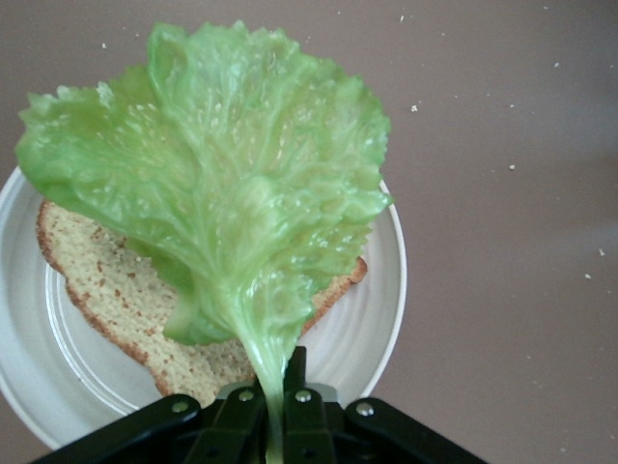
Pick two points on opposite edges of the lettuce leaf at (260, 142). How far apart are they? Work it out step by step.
True span ≈ 8.9 cm
Opposite edges: (153, 266), (331, 61)
Apparent span = √((331 − 153)² + (266 − 61)²) = 271 px
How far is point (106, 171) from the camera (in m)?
0.11
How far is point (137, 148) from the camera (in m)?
0.11
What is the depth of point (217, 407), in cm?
11.9
